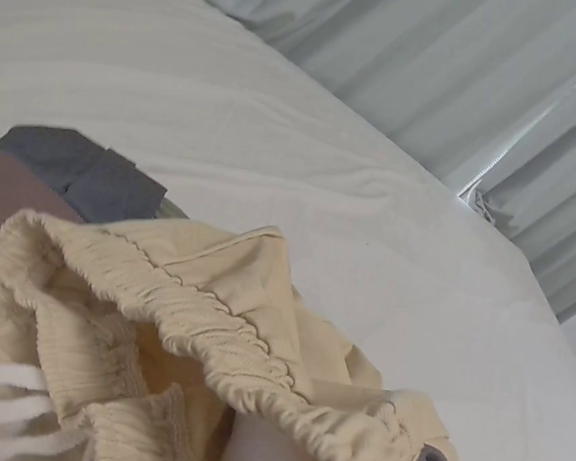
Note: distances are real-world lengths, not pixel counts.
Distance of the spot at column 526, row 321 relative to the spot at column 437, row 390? 640 mm
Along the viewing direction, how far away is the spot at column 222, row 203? 421 mm
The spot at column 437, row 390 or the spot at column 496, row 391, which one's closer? the spot at column 437, row 390
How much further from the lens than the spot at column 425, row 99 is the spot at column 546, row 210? 204 mm
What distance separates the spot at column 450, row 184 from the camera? 1285 mm
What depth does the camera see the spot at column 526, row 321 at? 816 mm
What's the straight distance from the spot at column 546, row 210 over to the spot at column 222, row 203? 1530 mm
